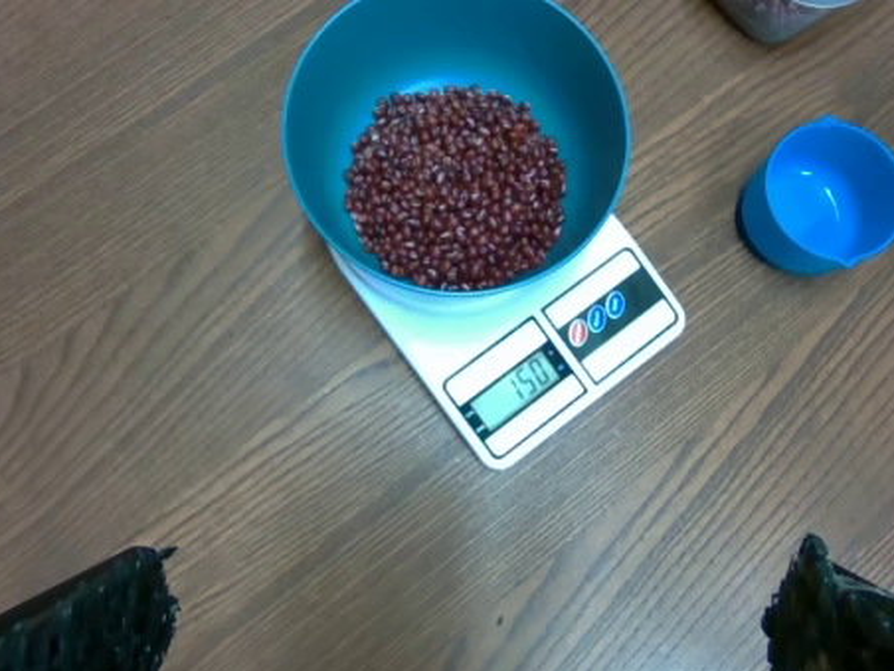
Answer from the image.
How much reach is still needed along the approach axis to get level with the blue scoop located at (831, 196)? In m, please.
~0.35 meters
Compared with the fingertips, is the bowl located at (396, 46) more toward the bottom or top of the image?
top
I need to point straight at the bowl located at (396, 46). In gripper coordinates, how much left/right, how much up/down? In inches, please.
left 2 inches and up 3 inches
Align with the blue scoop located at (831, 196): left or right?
right
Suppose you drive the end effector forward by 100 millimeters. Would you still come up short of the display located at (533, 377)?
yes
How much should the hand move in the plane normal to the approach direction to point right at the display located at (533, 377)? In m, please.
right 0.03 meters and down 0.10 meters
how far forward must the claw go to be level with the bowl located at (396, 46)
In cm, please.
~32 centimeters
